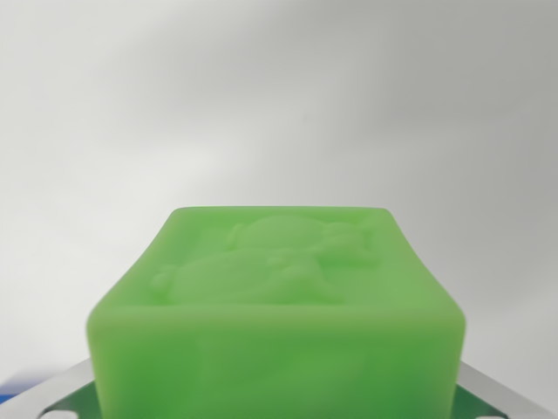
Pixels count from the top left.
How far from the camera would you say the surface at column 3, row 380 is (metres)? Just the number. 0.264
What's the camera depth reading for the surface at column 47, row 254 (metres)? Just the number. 0.240
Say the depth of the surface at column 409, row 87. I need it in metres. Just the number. 0.215
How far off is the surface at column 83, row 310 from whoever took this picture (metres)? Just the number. 0.250
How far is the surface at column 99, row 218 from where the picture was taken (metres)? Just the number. 0.234
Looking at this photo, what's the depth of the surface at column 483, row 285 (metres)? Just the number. 0.246
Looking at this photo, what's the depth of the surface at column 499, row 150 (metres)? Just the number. 0.224
